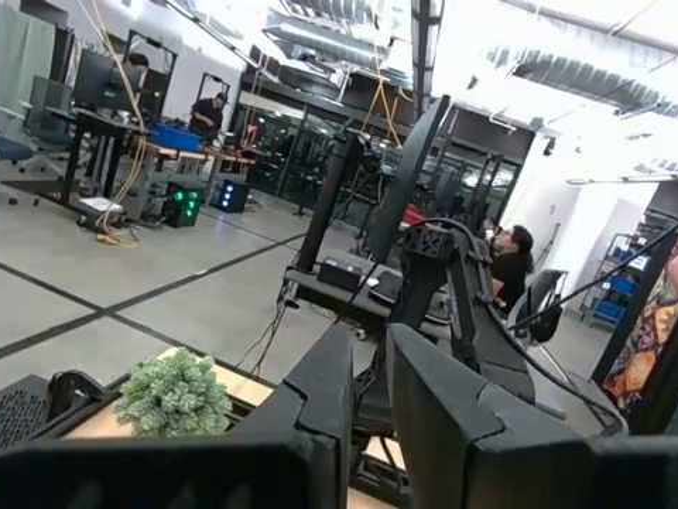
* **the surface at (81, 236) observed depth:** 3.631 m
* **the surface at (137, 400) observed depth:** 0.559 m
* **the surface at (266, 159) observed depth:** 5.536 m
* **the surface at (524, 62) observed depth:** 3.789 m
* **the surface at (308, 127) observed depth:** 5.420 m
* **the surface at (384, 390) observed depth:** 0.684 m
